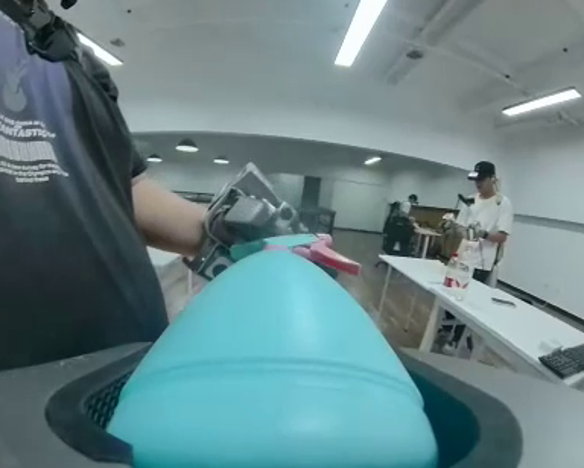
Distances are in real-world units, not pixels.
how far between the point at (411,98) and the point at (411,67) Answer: 0.98 m.
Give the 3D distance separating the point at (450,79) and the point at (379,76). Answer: 1.59 m.
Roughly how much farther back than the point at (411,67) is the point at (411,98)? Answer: 0.89 m.
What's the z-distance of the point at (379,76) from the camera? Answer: 4.60 m.
